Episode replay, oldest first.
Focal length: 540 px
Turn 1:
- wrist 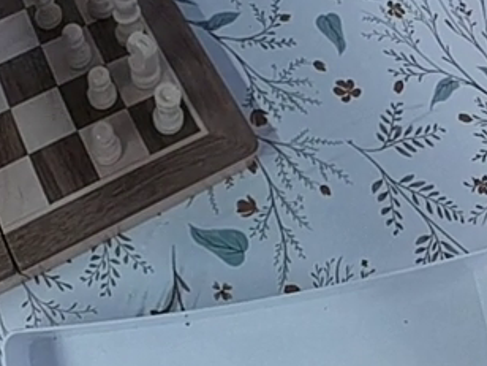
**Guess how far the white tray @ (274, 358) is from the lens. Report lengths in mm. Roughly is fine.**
about 276 millimetres

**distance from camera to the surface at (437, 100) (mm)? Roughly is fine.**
about 338 millimetres

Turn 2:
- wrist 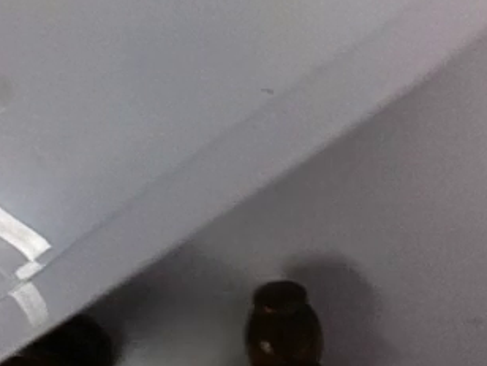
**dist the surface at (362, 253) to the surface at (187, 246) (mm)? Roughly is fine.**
about 24 millimetres

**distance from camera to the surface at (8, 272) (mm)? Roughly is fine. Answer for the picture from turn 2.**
about 73 millimetres

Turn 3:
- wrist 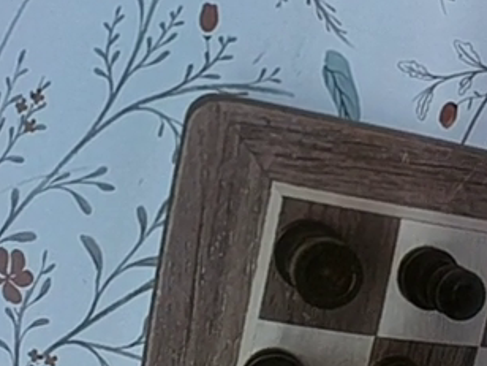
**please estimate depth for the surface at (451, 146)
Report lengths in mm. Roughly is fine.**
about 129 millimetres

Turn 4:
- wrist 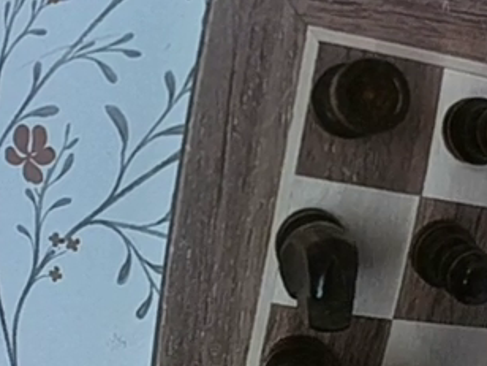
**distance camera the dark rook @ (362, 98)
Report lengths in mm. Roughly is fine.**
about 91 millimetres

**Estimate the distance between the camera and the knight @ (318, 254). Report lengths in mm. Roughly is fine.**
about 88 millimetres

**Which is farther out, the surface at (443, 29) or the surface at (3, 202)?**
the surface at (3, 202)

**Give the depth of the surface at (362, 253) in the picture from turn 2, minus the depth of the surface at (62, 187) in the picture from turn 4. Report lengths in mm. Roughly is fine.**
-74 millimetres

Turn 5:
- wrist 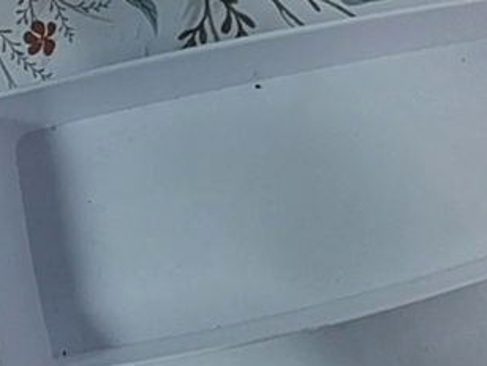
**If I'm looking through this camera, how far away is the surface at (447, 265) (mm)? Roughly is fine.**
about 169 millimetres

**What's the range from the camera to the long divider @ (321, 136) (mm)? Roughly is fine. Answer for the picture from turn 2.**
about 68 millimetres

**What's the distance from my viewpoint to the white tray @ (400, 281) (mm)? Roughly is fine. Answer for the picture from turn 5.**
about 169 millimetres

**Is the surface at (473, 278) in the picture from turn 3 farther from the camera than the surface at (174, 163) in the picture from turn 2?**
yes

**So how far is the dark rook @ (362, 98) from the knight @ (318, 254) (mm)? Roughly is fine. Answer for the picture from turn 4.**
about 28 millimetres

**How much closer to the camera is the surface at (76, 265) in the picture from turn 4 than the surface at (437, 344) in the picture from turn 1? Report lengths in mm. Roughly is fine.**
136 millimetres

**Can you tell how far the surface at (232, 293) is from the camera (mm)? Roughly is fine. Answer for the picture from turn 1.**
about 287 millimetres

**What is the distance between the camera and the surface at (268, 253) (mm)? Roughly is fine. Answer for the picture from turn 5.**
about 171 millimetres

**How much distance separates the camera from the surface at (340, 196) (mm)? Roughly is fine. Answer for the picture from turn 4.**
about 121 millimetres

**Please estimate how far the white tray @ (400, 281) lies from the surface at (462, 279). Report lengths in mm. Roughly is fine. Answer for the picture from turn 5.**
about 21 millimetres

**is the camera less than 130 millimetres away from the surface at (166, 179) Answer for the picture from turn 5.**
no

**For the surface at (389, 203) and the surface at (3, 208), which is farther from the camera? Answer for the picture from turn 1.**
the surface at (389, 203)

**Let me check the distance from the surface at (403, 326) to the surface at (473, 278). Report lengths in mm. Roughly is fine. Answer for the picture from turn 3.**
about 32 millimetres

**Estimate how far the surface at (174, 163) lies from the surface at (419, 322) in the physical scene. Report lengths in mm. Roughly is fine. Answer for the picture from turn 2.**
about 44 millimetres

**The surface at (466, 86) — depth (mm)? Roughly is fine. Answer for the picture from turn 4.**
about 117 millimetres

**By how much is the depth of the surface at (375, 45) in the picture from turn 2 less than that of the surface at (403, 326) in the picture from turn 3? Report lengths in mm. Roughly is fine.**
65 millimetres

